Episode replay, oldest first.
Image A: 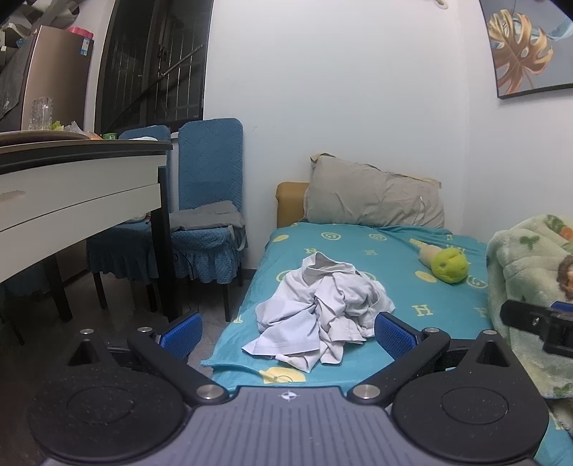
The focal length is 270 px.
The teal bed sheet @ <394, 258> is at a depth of 87 centimetres.
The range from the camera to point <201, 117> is 133 centimetres.
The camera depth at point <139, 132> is 129 centimetres.
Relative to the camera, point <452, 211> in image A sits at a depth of 137 centimetres.
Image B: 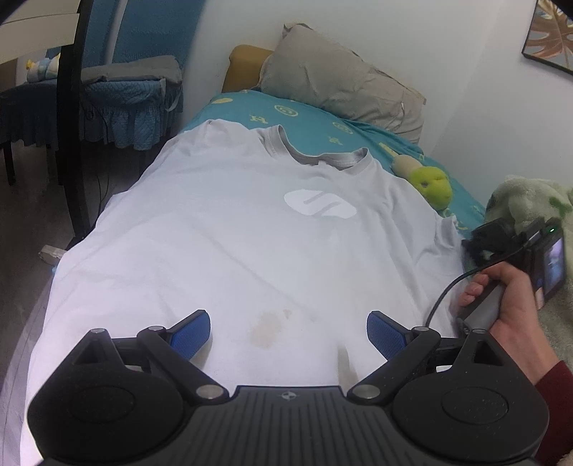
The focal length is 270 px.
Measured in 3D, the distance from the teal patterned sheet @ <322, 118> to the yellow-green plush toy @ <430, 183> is 44 centimetres.
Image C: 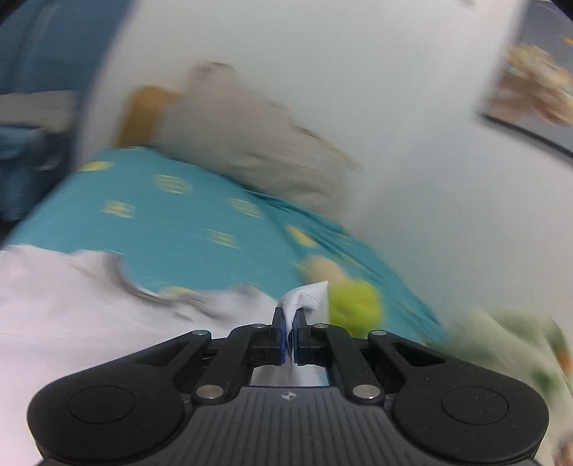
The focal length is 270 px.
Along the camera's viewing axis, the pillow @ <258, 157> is 76 centimetres out.
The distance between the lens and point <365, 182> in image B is 46 centimetres.
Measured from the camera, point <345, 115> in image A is 126 centimetres away.
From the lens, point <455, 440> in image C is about 4 centimetres away.
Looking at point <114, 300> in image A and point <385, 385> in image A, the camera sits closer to point <385, 385> in image A.
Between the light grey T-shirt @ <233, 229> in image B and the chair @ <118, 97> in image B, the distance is 72 centimetres.
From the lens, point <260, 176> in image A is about 140 centimetres away.
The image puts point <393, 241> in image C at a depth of 114 centimetres.
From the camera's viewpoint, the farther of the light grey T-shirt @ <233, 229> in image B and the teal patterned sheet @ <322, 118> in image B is the teal patterned sheet.
